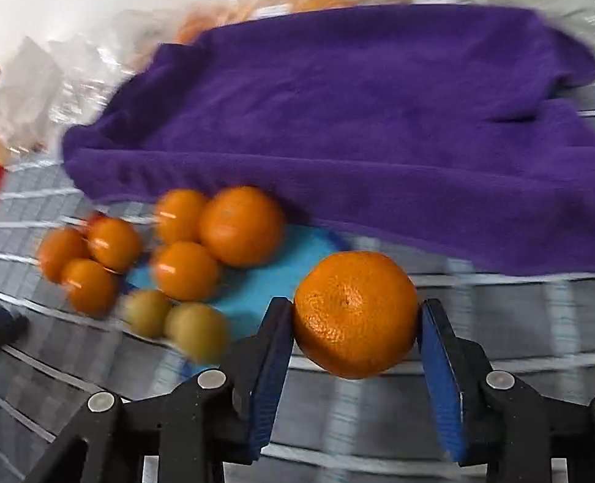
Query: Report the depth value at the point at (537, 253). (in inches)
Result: About 5.2 inches.
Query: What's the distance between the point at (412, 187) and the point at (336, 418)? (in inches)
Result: approx 3.8 inches
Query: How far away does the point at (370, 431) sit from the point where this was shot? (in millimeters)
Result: I'd estimate 124 millimeters.
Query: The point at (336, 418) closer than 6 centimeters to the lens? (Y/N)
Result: N
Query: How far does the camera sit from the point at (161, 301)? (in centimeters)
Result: The point at (161, 301) sits about 17.5 centimeters away.
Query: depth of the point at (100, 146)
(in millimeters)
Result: It's 269 millimeters away.
